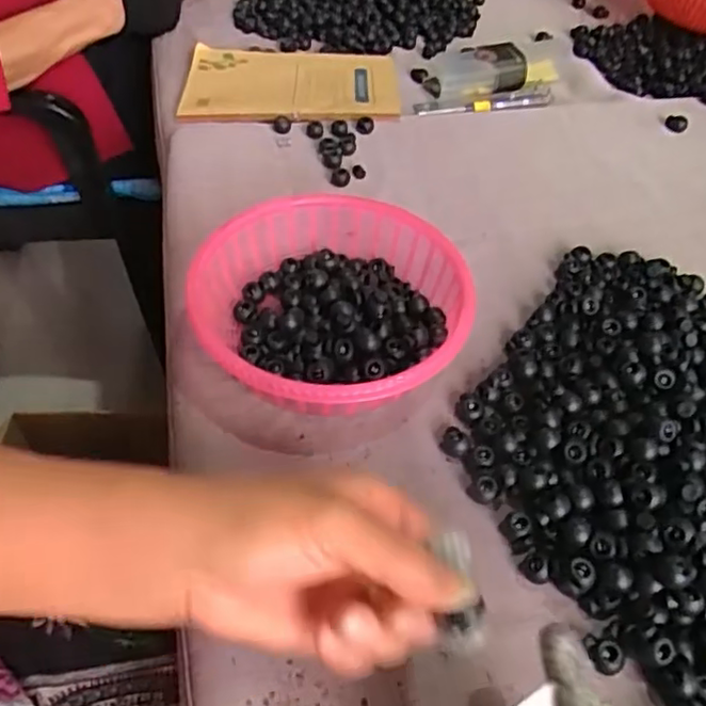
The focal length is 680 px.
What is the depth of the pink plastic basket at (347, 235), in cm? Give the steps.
Edge pixels: (185, 302), (475, 302)
Actual span ~ 18.4 cm
Span in the image = 475 - 185 = 290 px
Depth = focal length * actual span / span in the image = 680 * 18.4 / 290 = 43.1 cm
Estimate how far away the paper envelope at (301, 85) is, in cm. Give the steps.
Edge pixels: (185, 80), (399, 94)
Actual span ~ 21.3 cm
Span in the image = sqrt((399 - 185)**2 + (94 - 80)**2) = 214 px
Depth = focal length * actual span / span in the image = 680 * 21.3 / 214 = 67.7 cm
